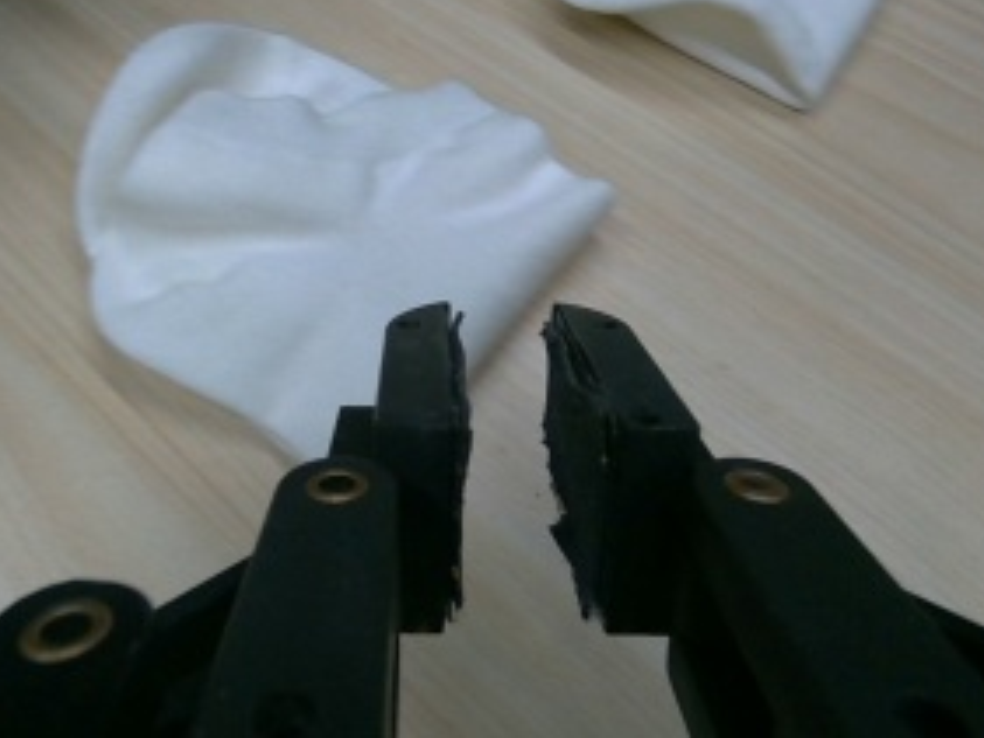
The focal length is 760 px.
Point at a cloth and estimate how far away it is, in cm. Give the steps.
Position in the image: (306, 201)
Edge pixels: (105, 101), (496, 340)
Size in the image = sqrt((496 - 105)**2 + (340 - 101)**2) = 458 px
Real size ~ 9.2 cm
Distance from the camera = focal length * real size / size in the image = 760 * 9.2 / 458 = 15.3 cm
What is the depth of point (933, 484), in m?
0.14
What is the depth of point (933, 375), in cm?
15.1
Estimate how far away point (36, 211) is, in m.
0.17
